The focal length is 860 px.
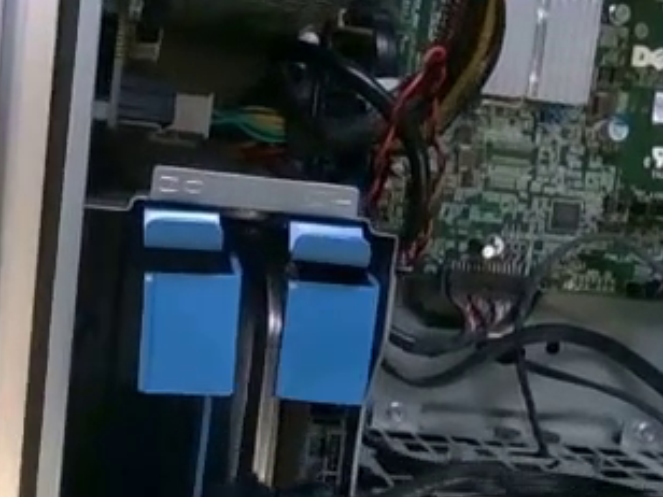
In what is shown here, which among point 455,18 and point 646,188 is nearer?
point 455,18

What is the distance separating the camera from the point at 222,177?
17.7 cm

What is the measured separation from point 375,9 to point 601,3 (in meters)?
0.09

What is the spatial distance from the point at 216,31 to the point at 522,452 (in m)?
0.20

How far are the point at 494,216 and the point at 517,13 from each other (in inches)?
2.94

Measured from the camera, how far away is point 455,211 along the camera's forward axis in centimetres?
33.6

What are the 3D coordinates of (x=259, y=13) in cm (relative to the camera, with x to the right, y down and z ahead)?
(-2.3, -7.2, 26.3)

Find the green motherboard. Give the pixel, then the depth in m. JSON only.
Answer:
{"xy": [586, 171], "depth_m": 0.347}

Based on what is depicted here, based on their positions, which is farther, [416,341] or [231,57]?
[416,341]

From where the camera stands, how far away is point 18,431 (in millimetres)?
315

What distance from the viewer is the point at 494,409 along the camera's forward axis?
0.36 meters

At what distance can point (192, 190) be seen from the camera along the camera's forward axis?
175 millimetres

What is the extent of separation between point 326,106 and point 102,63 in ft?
0.35

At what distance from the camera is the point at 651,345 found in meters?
0.38

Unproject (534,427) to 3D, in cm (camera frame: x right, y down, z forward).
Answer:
(7.8, 7.0, 34.7)

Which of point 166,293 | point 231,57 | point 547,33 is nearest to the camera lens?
point 166,293

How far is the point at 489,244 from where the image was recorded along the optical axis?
336mm

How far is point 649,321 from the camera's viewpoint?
0.37 m
